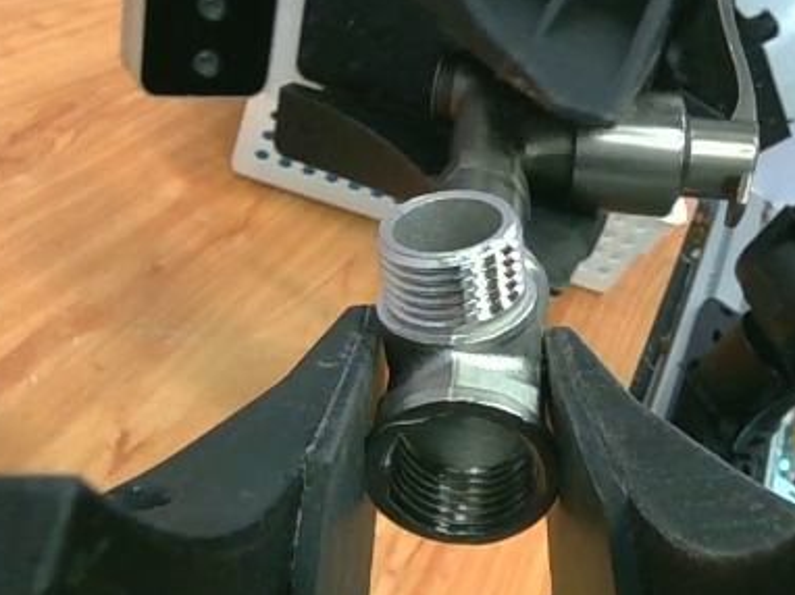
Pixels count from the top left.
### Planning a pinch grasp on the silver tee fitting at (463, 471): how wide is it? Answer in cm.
2.1 cm

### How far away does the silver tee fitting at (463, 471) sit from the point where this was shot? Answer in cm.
12.1 cm

